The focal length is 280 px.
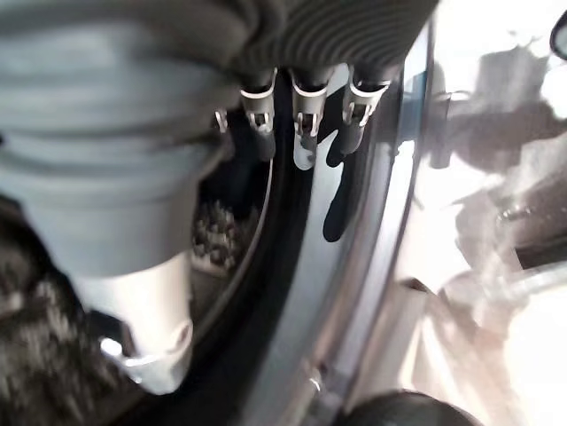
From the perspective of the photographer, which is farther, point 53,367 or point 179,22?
point 53,367

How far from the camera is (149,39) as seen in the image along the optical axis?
0.042 meters

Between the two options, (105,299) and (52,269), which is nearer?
(105,299)

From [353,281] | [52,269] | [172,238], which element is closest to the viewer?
[172,238]

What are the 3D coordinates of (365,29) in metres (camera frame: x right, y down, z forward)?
(0.021, -0.044, 0.063)

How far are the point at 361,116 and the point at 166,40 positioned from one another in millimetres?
106

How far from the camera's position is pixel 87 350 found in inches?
6.18

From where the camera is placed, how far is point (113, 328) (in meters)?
0.074

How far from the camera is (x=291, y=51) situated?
64 millimetres

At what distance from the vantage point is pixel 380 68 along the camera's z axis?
0.274 feet

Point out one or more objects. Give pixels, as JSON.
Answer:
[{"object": "grey door seal", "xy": [353, 257]}]

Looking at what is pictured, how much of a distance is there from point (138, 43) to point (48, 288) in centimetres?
15.1

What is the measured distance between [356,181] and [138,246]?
170mm

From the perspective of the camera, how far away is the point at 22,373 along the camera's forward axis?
0.138 m

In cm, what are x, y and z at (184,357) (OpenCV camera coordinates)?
(-2.7, 4.1, 8.7)

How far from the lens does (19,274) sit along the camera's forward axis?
0.457 ft

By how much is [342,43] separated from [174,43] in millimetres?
40

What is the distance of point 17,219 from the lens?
0.135m
